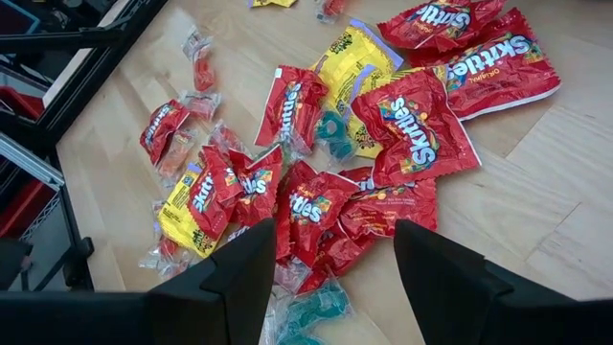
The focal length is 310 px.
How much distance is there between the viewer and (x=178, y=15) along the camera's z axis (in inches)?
18.99

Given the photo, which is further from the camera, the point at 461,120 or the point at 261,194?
the point at 261,194

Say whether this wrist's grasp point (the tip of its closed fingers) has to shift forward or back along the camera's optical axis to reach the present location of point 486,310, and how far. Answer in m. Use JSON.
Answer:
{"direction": "back", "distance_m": 0.049}

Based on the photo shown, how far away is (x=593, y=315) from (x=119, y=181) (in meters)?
0.468

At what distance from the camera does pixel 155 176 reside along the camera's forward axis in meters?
0.374

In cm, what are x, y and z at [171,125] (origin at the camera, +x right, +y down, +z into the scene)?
(-16.6, -6.2, 37.8)

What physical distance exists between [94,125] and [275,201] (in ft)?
1.377

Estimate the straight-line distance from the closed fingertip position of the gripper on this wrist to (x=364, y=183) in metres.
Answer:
0.125

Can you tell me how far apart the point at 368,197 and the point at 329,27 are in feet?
0.651

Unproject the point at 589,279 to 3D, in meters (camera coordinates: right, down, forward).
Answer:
(0.153, 0.056, 0.167)

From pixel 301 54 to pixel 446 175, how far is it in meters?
0.198

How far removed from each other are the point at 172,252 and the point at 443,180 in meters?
0.262

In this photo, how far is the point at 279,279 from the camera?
22.6 centimetres

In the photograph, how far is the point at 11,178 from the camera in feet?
1.735

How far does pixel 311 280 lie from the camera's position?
22.2 centimetres

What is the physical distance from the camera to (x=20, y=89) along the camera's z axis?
5.689 ft

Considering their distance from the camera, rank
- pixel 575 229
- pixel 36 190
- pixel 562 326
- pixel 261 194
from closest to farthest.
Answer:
1. pixel 562 326
2. pixel 575 229
3. pixel 261 194
4. pixel 36 190

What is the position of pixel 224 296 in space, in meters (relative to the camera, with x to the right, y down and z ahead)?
(-0.015, 0.022, 0.057)

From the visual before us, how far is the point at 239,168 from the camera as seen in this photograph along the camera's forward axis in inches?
11.35

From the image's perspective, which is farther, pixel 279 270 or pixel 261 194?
pixel 261 194

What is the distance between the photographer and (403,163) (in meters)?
0.217

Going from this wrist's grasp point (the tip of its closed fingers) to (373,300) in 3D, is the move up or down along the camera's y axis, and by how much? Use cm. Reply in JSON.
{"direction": "down", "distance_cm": 6.9}

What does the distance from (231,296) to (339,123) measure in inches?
7.94

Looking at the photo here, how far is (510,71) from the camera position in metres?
0.212

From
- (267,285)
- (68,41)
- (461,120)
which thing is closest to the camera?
(267,285)

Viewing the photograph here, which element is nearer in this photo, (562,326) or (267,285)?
(562,326)

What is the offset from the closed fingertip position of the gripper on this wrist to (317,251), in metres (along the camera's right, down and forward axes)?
(-0.003, 0.038, 0.119)
